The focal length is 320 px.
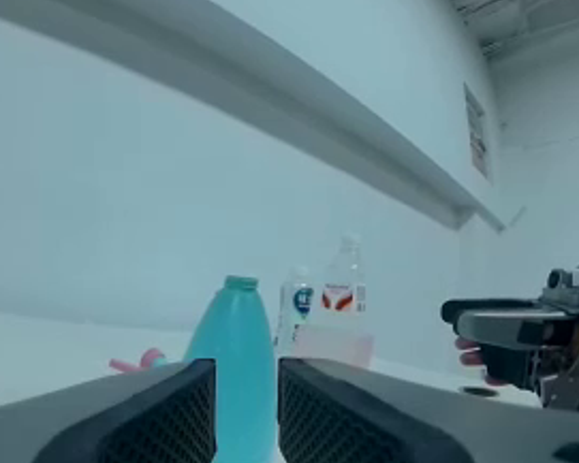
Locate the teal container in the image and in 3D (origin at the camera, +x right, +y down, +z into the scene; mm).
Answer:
[238, 325], at (-35, 66, 221)

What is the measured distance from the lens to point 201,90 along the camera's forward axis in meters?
0.777

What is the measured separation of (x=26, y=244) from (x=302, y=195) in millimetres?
756

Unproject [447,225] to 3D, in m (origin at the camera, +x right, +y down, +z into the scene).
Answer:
(0.894, -0.027, 1.770)

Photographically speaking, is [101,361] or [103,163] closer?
[101,361]

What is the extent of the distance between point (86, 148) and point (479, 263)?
7.029 feet

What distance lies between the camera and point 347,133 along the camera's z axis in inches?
46.02

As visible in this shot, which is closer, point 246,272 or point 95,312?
point 95,312

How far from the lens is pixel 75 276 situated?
1.853 ft

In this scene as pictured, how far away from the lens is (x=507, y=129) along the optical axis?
90.58 inches

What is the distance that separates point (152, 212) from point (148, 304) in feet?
0.681

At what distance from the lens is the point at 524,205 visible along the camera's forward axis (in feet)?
7.008

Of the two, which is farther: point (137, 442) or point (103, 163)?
point (103, 163)

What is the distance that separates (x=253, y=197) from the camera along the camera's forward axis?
88.0 cm

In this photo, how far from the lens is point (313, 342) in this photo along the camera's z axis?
0.309 metres

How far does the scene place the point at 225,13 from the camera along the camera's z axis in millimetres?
650

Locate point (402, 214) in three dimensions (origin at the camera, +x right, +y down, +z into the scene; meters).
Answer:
(0.506, -0.072, 1.424)

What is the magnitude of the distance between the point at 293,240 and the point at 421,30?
4.380 ft
